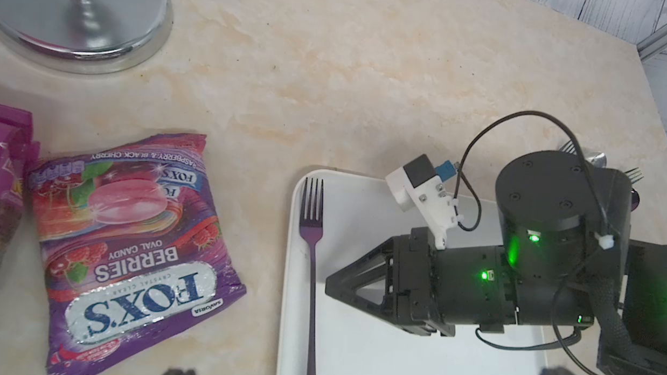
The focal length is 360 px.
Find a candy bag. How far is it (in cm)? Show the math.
Location: (140, 273)
Edges: (98, 152), (150, 345)
Size in pixels = sqrt((150 - 98)^2 + (345 - 152)^2) = 200 px
Real size: about 14.5 cm
Depth = focal length * real size / size in pixels = 360 * 14.5 / 200 = 26.1 cm
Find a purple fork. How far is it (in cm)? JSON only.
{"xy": [313, 188], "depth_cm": 36.7}
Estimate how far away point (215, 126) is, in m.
0.356
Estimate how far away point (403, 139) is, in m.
0.443
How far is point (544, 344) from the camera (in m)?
0.413
